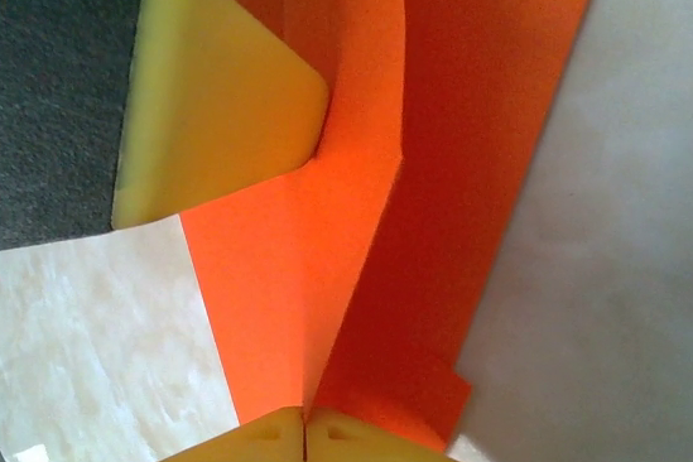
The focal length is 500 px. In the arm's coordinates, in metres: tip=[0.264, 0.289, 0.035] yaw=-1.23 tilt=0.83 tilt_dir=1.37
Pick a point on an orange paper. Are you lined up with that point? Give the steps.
Orange paper: pixel (451, 165)
Spot straight below the gripper: (359, 407)
Gap right in the image ≈ 0.019 m
Gap up in the image ≈ 0.050 m
Image right, in the arm's axes = (cos(yaw), sin(yaw)) = (cos(-1.23), sin(-1.23)) = (0.334, -0.942)
Image up, in the arm's axes = (-sin(yaw), cos(yaw)) = (0.942, 0.334)
Move = gap right × image right + gap up × image up = 0.019 × (0.334, -0.942) + 0.050 × (0.942, 0.334) = (0.053, -0.001) m
Goal = tip + move = (0.264, 0.289) + (0.053, -0.001) = (0.317, 0.288) m
Length of the move = √(0.053² + (-0.001)²) = 0.053 m
Lined up (within 0.02 m)? 0.053 ≥ 0.02, so no
